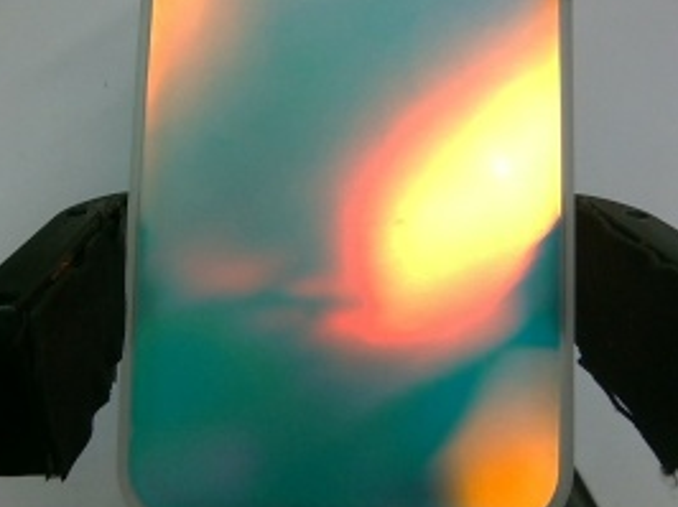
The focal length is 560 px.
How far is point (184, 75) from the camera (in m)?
0.08
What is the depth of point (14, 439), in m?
0.07
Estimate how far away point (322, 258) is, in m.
0.08
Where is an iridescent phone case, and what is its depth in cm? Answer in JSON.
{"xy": [345, 373], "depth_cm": 7.7}
